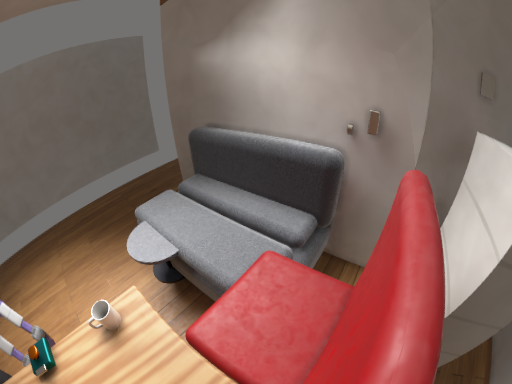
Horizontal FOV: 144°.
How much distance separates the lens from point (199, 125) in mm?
1853

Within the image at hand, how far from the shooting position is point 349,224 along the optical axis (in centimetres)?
136.3

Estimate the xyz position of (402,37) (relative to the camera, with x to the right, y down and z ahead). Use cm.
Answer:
(74.4, -78.4, 62.8)

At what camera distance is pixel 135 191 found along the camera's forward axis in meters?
2.65

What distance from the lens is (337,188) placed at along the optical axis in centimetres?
113.8

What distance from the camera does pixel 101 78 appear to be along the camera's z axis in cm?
254.8

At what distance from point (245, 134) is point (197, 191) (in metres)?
0.58

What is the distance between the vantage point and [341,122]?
1085 mm

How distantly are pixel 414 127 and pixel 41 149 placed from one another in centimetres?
465.1

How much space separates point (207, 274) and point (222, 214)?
556mm

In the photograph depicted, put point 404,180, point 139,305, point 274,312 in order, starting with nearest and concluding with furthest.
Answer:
point 404,180
point 139,305
point 274,312

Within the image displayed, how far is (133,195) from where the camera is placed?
8.379 ft

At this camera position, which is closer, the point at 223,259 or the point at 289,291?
the point at 289,291

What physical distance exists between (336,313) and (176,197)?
1326 mm

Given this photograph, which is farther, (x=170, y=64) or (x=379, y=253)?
(x=170, y=64)

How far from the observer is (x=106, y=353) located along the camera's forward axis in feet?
1.17

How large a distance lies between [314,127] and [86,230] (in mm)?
2721

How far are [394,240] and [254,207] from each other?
108.6 cm

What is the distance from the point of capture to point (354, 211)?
1.29m

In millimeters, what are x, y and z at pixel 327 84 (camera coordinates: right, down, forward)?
(415, -625, 1022)

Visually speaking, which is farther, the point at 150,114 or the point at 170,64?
the point at 150,114

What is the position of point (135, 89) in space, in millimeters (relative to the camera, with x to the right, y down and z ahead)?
(-2397, -2039, 3208)

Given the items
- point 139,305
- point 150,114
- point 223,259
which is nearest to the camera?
point 139,305
